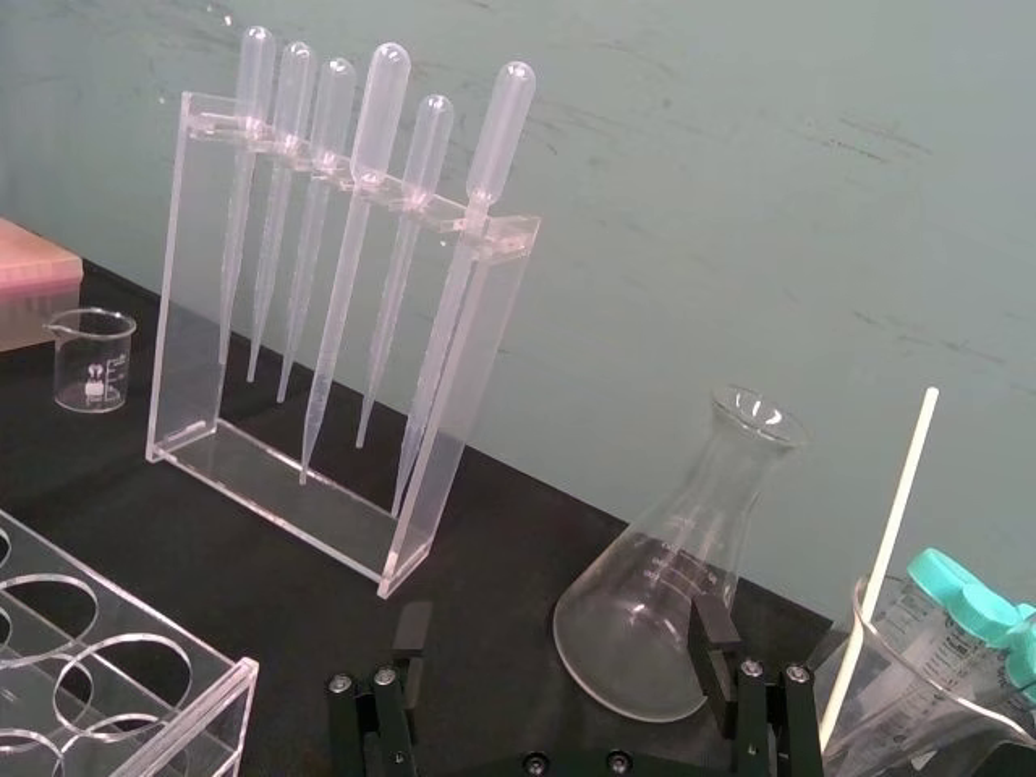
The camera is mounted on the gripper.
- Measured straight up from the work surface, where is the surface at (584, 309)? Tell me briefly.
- It's 5.3 cm up.
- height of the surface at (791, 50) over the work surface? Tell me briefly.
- It's 32.9 cm up.
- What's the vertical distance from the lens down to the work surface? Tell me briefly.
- The camera is at 23.5 cm.
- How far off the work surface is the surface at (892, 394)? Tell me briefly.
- It's 9.7 cm up.
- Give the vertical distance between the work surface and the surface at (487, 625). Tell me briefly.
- Its height is 0.0 cm.
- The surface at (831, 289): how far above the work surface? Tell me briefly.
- Its height is 16.3 cm.
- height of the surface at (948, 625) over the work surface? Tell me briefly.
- It's 10.8 cm up.
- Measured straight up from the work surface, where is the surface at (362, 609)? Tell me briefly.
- Its height is 0.0 cm.
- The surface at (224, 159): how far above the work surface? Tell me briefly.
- Its height is 16.5 cm.
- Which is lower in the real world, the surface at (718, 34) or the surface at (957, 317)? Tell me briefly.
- It's the surface at (957, 317).
